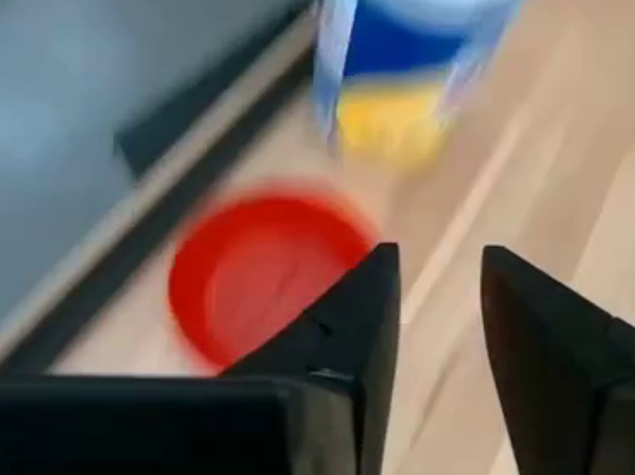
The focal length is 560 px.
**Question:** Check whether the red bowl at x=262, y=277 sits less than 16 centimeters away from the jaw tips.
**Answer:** no

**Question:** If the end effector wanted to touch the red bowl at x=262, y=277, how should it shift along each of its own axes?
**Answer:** left 9.0 centimeters / down 12.8 centimeters / forward 21.2 centimeters

